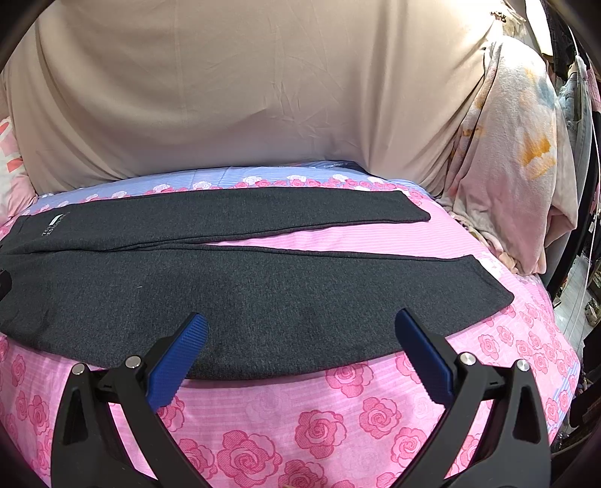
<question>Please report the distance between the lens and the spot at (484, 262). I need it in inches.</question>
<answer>About 12 inches from the camera.</answer>
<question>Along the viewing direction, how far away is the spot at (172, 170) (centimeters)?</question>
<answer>The camera is 46 centimeters from the spot at (172, 170).</answer>
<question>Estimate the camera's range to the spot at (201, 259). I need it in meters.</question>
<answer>Its depth is about 0.24 meters.</answer>
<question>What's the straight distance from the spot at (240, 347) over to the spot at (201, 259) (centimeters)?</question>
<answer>12 centimeters</answer>
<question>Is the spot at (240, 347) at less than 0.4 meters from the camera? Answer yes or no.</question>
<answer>Yes.</answer>
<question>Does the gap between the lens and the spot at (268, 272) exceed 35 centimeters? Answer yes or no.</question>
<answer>No.</answer>
